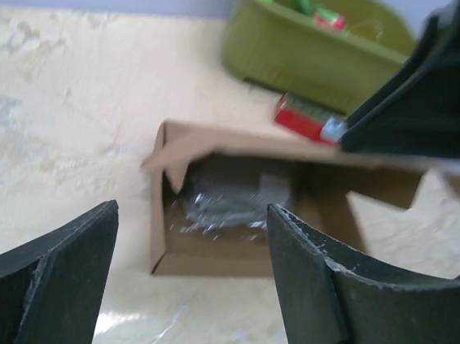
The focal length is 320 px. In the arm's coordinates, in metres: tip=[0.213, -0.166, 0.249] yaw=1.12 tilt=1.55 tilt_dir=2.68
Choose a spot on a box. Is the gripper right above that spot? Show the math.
Box: at (330, 172)
Spot straight below the gripper: (131, 326)
Offset right in the image ≈ 0.244 m
Offset up in the image ≈ 0.197 m
Image right, in the arm's axes = (cos(yaw), sin(yaw)) = (cos(1.12), sin(1.12)) = (0.436, 0.900)
Image up, in the arm's axes = (-sin(yaw), cos(yaw)) = (-0.900, 0.436)
Move = offset right × image right + offset up × image up = 0.244 × (0.436, 0.900) + 0.197 × (-0.900, 0.436) = (-0.071, 0.305) m
New position = tip + move = (0.213, -0.166) + (-0.071, 0.305) = (0.142, 0.139) m
Distance to move = √((-0.071)² + 0.305²) = 0.313 m
Lined up (within 0.02 m)? 0.313 ≥ 0.02, so no
